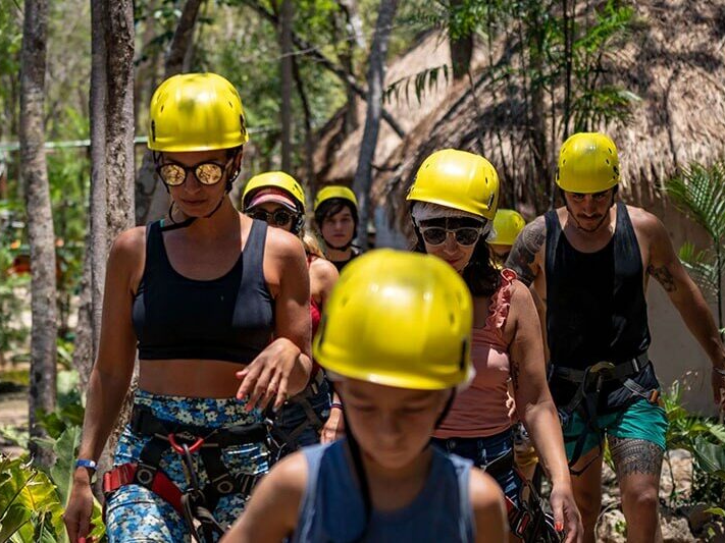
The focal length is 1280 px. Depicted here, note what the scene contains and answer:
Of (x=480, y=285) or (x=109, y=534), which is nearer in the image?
(x=109, y=534)

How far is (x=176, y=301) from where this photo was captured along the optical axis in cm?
370

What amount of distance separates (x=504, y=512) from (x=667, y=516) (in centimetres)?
505

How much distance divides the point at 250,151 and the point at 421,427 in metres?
22.7

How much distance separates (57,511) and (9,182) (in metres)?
24.7

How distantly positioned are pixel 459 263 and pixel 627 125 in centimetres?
650

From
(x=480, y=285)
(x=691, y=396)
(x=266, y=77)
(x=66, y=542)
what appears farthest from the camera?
(x=266, y=77)

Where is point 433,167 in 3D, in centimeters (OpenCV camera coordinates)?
(25, -36, 447)

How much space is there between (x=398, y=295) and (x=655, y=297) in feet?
29.5

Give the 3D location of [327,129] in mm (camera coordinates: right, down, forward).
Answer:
(-511, -2090, 18933)

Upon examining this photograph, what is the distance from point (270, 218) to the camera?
638 cm

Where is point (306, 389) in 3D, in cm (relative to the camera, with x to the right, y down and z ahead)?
(-25, 53, 579)

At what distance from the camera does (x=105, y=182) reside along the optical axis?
6.66 m

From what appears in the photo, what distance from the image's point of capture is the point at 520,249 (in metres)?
5.97

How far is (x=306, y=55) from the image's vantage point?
18.7 m

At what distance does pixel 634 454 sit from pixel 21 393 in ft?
39.6

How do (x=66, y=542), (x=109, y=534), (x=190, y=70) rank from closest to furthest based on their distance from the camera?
(x=109, y=534), (x=66, y=542), (x=190, y=70)

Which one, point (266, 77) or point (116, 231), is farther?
point (266, 77)

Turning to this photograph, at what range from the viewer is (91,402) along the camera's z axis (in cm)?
388

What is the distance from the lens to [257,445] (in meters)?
3.76

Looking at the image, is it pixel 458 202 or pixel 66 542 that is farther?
pixel 66 542

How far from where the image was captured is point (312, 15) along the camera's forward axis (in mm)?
20601

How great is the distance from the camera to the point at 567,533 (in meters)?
3.71
